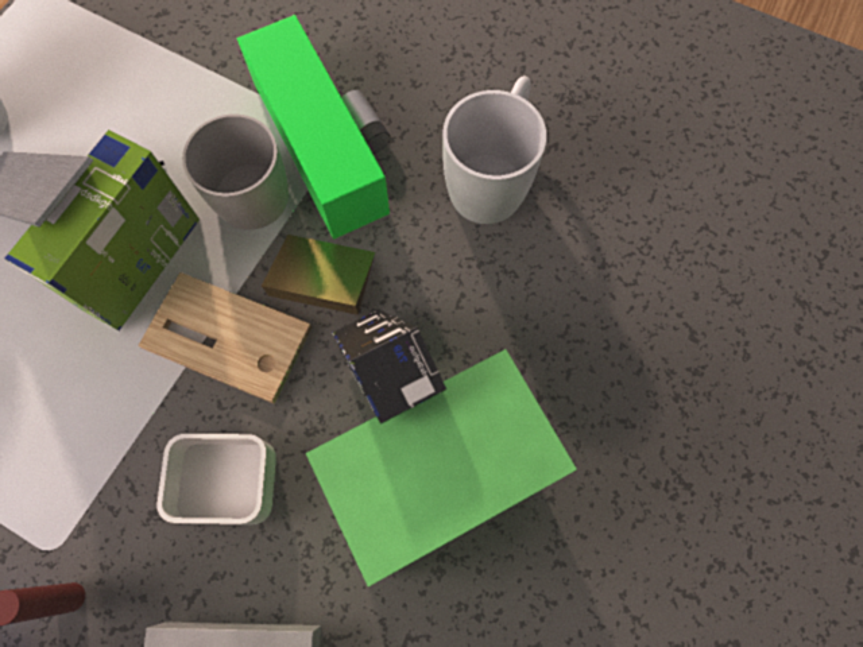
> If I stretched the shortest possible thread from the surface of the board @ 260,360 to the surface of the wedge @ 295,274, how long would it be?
Approximately 1.1cm.
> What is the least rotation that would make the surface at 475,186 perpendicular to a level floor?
Approximately 1 deg.
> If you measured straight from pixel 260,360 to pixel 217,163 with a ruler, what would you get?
Approximately 17.2cm.
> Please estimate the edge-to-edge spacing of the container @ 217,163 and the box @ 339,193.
Approximately 1.0cm.
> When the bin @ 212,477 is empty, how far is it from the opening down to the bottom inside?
Approximately 2.9cm.
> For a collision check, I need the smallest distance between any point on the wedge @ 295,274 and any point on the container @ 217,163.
Approximately 1.6cm.
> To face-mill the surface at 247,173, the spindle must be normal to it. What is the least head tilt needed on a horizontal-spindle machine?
Approximately 89 deg.
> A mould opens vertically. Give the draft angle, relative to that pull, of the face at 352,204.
Approximately 0 deg.
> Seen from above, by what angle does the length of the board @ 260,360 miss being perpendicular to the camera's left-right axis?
Approximately 67 deg.
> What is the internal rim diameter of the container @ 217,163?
Approximately 6.7cm.
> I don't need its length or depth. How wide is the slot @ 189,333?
Approximately 0.9cm.
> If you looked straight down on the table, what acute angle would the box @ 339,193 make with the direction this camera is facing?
Approximately 27 deg.
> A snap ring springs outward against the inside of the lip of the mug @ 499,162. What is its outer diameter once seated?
Approximately 7.1cm.
